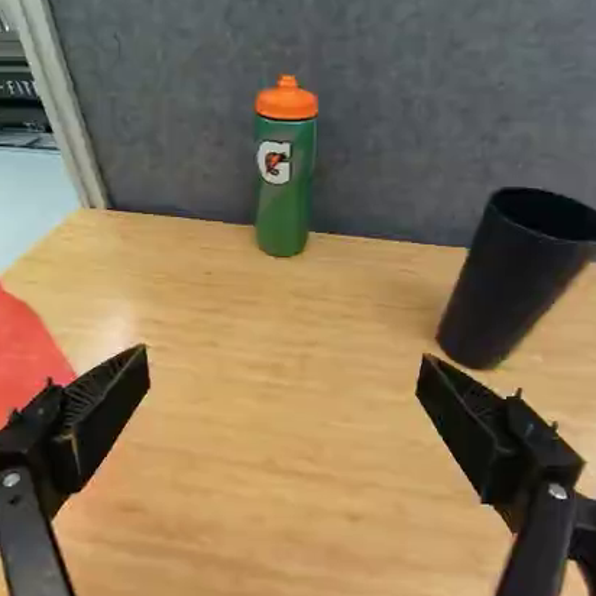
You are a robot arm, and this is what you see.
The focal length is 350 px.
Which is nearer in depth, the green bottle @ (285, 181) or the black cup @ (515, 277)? The black cup.
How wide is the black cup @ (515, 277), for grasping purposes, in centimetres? 8.6 centimetres.
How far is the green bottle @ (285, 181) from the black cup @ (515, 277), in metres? 0.259 metres.
